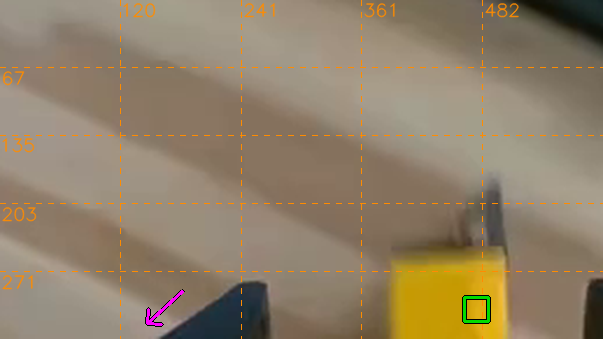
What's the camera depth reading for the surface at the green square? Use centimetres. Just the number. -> 16.5
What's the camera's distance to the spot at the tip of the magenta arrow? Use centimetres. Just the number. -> 24.1
